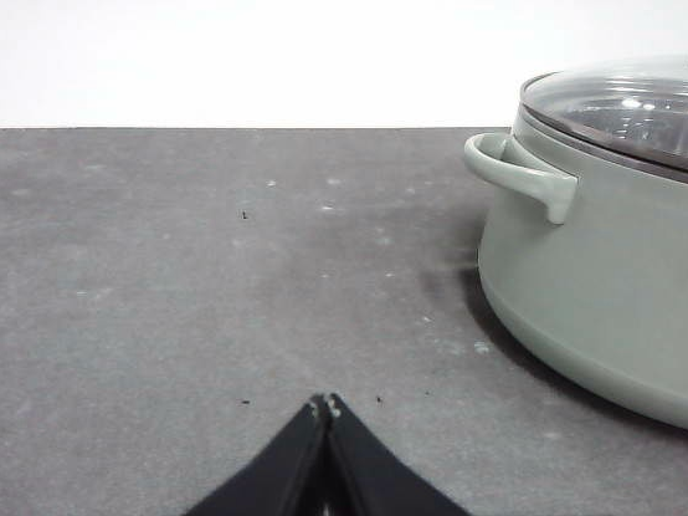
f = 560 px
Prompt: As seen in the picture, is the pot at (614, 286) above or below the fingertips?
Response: above

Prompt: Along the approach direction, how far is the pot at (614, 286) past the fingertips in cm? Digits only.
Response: 13.8

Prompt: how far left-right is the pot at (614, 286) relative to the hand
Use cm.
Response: right by 13.7

